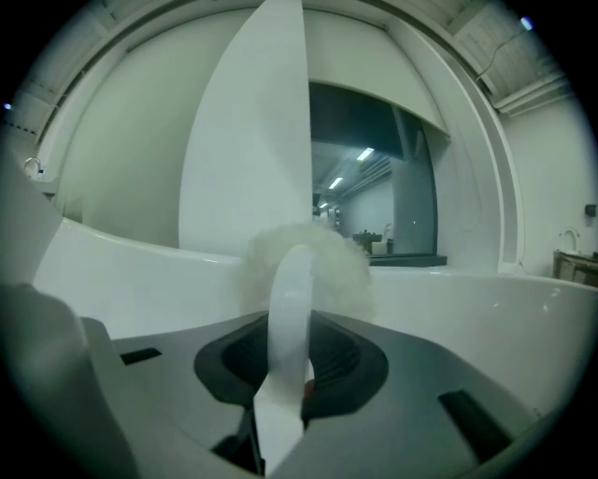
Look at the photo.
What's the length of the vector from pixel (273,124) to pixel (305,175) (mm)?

106

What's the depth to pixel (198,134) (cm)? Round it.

18

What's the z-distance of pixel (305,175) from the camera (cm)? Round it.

20

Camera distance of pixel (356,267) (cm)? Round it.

13

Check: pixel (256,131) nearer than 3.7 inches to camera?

no

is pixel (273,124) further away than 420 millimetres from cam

no

